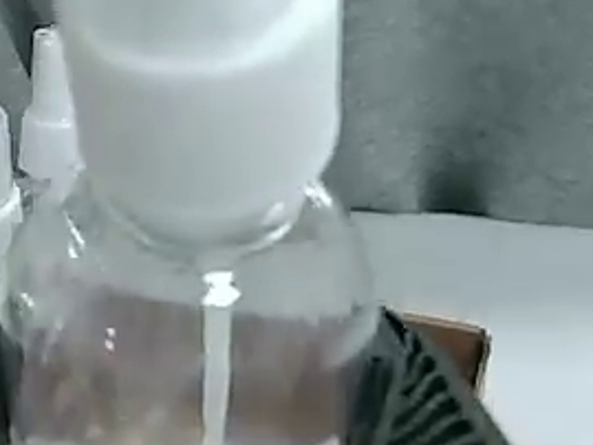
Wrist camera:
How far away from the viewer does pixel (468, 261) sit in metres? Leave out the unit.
0.469

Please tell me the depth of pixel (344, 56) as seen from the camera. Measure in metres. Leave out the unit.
0.412

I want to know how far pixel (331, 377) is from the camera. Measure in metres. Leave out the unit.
0.121

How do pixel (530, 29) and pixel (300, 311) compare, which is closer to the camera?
pixel (300, 311)

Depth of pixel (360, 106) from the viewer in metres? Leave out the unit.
0.429

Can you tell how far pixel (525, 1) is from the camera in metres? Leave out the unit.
0.386

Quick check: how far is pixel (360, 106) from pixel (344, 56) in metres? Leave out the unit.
0.027

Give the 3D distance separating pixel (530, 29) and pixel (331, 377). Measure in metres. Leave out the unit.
0.301

